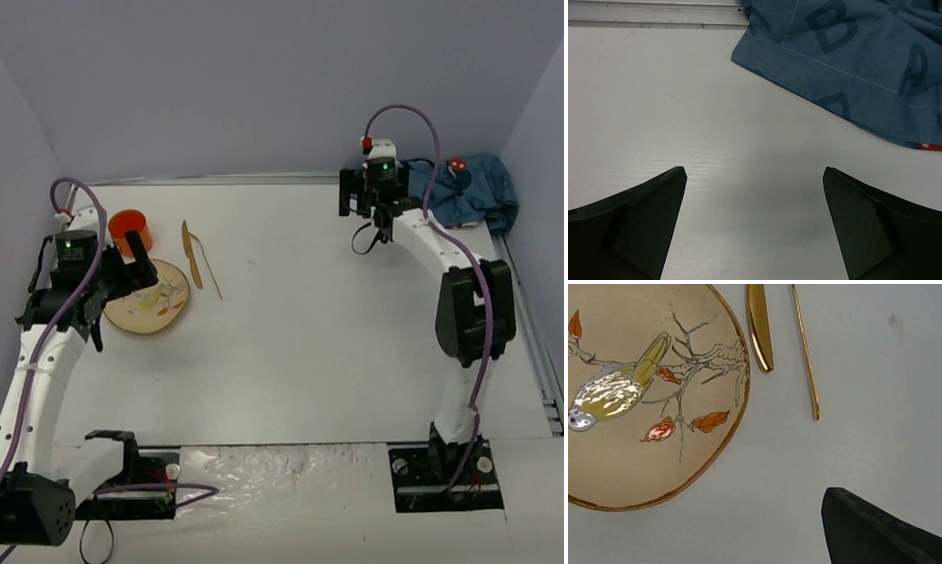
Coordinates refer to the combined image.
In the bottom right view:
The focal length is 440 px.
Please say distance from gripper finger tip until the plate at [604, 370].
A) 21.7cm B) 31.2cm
A
